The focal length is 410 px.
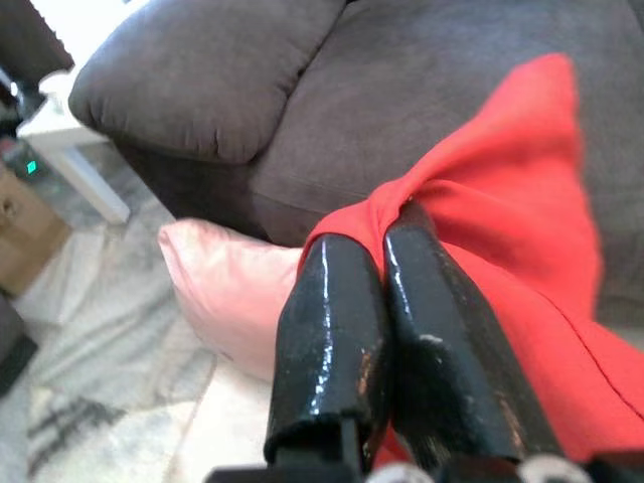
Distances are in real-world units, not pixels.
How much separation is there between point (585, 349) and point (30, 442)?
1004 mm

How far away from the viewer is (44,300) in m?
0.98

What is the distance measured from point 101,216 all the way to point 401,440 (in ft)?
4.07

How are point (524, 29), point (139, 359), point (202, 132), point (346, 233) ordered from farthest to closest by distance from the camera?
point (139, 359), point (524, 29), point (202, 132), point (346, 233)

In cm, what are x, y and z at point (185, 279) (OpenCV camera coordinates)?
(-19.6, 6.2, 57.9)

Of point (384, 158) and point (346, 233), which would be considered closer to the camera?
point (346, 233)

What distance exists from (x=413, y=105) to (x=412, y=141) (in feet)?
0.18

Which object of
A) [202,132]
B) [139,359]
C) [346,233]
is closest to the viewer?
[346,233]

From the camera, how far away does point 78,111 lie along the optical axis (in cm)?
50.5

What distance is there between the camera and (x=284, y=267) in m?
0.55

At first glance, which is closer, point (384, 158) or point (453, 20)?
point (384, 158)

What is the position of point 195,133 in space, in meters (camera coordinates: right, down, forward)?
(-0.147, -0.118, 0.468)

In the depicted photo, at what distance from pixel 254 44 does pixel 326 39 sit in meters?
0.17

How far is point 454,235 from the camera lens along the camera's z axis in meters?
0.10

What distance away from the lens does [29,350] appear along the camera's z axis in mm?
886

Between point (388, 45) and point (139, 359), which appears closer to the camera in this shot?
point (388, 45)

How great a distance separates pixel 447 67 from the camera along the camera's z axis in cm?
52.7

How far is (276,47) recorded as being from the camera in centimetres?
55.6

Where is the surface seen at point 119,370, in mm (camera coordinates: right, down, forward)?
(-419, 278, 832)

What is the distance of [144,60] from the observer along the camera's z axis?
0.47 metres

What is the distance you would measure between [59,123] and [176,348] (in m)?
0.52

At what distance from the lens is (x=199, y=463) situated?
0.69m

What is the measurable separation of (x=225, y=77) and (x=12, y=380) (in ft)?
2.72
